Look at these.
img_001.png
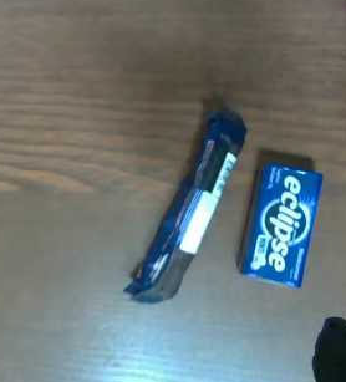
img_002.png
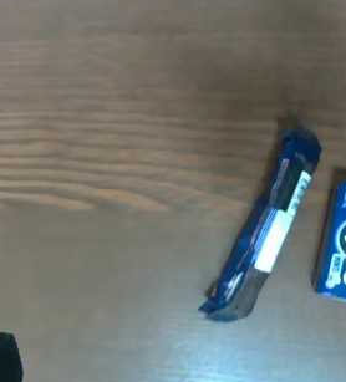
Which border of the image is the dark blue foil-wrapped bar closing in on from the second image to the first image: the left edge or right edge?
left edge
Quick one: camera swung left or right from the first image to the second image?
left
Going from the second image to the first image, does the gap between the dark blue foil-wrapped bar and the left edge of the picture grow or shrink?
shrink
